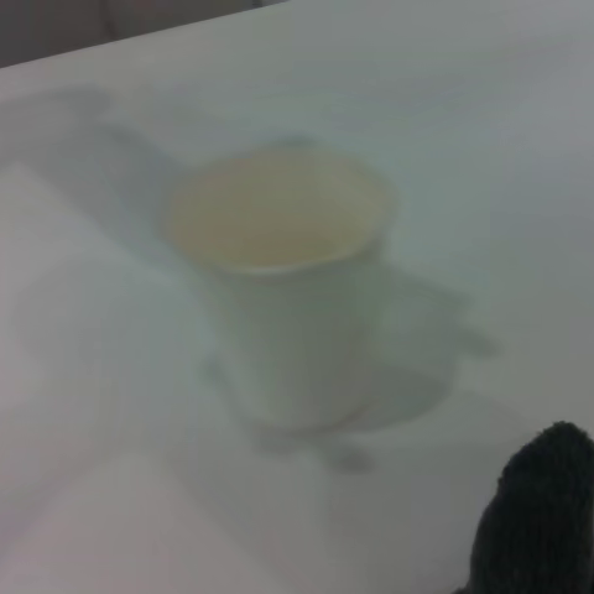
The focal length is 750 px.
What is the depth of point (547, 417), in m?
0.274
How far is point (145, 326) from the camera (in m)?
0.329
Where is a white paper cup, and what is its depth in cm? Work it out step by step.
Location: (280, 225)
Opposite edges: (262, 421), (287, 145)
Size in pixels = √((287 - 262)² + (421 - 145)²) = 277 px
Physical size ≈ 10.3 cm
Depth = focal length × physical size / size in pixels = 750 × 10.3 / 277 = 27.9 cm
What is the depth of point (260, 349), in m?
0.246
